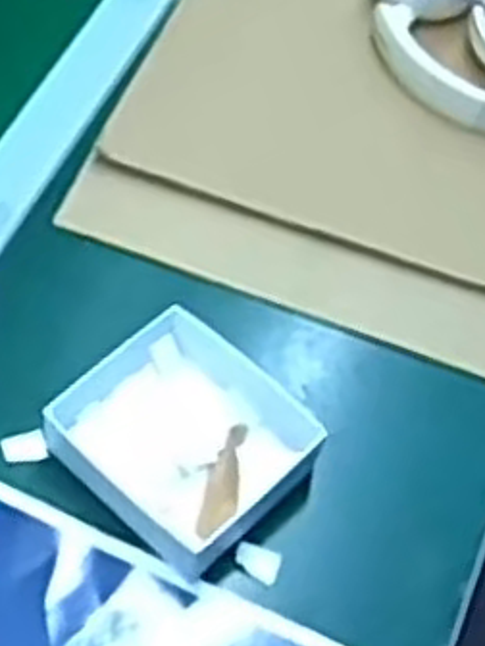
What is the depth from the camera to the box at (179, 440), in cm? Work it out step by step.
Opposite edges: (103, 358), (266, 516)
True size across the view: about 11.4 cm
Size in the image = sqrt((266 - 103)^2 + (516 - 358)^2) = 227 px
Focal length: about 1210 px
Depth = focal length * true size / size in the image = 1210 * 11.4 / 227 = 60.8 cm
